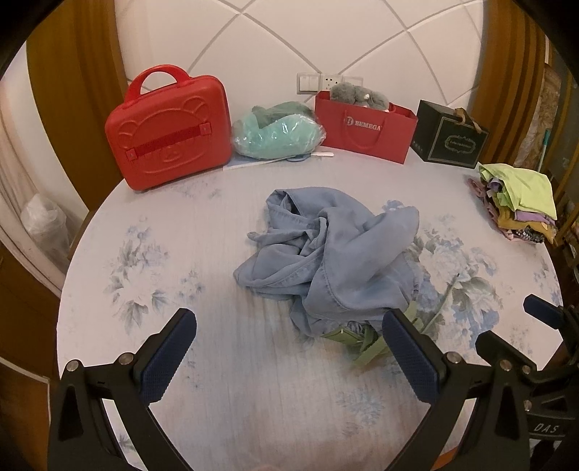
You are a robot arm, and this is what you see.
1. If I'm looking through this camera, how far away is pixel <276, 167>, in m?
0.538 metres
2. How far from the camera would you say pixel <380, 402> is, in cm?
23.2 centimetres
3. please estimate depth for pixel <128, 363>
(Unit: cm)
6.2 centimetres
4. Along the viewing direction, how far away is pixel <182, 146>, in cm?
44.1 centimetres
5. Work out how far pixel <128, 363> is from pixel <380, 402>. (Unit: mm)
305 millimetres
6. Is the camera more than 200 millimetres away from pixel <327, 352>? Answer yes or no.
Yes
